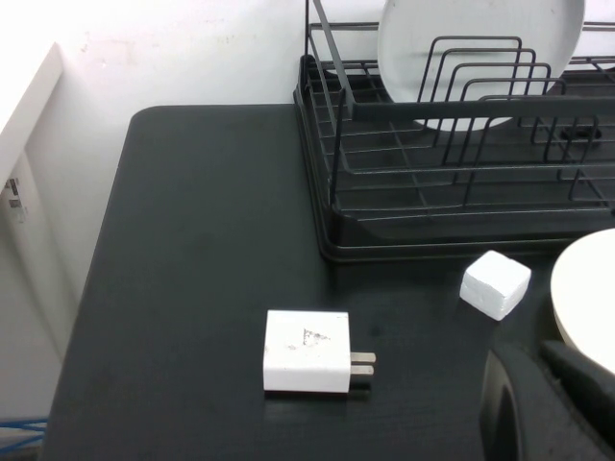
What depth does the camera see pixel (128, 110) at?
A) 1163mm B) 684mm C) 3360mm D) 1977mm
B

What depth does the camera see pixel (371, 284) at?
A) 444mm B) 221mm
A

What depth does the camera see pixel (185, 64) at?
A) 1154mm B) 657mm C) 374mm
B

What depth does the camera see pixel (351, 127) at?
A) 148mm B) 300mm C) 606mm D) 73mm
C

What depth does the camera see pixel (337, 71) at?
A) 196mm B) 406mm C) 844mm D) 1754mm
B

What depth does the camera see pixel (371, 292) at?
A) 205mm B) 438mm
B

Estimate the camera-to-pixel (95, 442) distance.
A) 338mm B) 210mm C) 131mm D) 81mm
A

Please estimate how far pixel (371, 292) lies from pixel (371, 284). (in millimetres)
8mm

